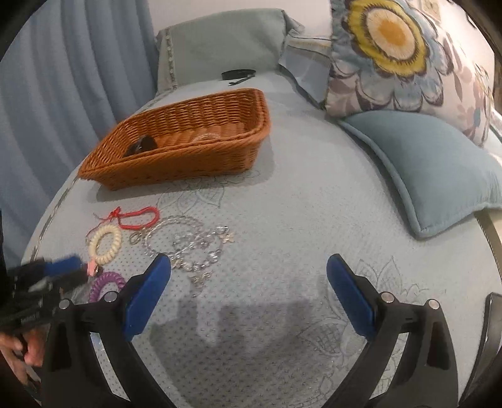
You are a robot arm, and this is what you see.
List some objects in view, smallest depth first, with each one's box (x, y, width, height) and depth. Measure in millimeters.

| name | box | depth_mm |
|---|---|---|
| purple spiral hair tie | [89, 272, 37, 31] | 149 |
| cream spiral hair tie | [88, 224, 34, 41] | 163 |
| silver beaded bracelet | [129, 216, 105, 56] | 180 |
| red string bracelet | [86, 206, 74, 32] | 213 |
| brown wicker basket | [78, 89, 192, 101] | 298 |
| black round object | [222, 69, 34, 12] | 831 |

